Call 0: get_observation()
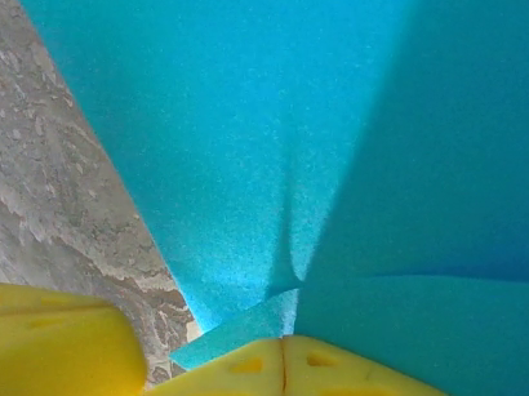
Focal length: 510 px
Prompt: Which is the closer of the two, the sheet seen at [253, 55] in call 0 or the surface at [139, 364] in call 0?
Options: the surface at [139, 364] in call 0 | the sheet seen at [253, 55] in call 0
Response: the sheet seen at [253, 55] in call 0

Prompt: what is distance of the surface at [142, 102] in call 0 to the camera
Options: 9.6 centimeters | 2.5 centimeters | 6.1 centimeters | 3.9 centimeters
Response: 9.6 centimeters

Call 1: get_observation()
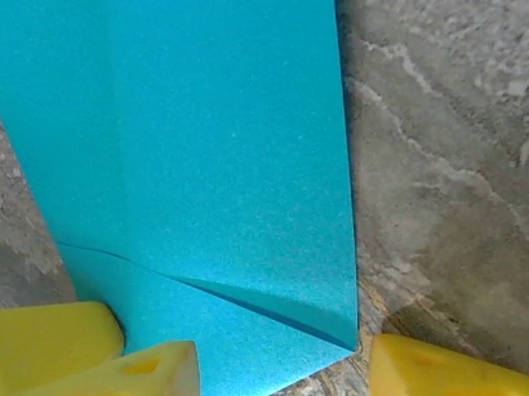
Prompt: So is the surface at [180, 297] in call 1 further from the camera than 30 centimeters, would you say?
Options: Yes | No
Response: No

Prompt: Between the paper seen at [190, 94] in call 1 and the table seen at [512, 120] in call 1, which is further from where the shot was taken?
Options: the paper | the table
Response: the paper

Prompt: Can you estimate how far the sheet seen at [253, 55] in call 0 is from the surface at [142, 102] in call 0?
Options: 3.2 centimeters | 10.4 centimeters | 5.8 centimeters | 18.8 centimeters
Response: 3.2 centimeters

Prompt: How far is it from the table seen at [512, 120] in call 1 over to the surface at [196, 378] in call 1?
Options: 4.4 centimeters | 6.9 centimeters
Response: 6.9 centimeters

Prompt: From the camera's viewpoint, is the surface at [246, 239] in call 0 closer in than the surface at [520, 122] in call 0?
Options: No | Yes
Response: No

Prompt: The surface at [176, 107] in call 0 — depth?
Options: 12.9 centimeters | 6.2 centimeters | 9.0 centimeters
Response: 9.0 centimeters

